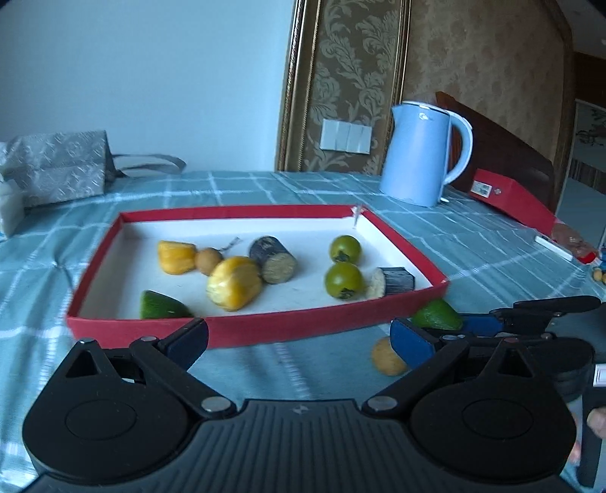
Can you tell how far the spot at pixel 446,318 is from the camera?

About 19.9cm.

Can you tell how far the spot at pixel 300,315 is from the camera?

About 18.6cm.

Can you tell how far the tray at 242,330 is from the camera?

About 17.7cm.

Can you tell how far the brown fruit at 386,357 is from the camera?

About 17.2cm.

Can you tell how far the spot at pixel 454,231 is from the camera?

About 47.1cm.

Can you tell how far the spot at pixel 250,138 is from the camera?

About 72.0cm.

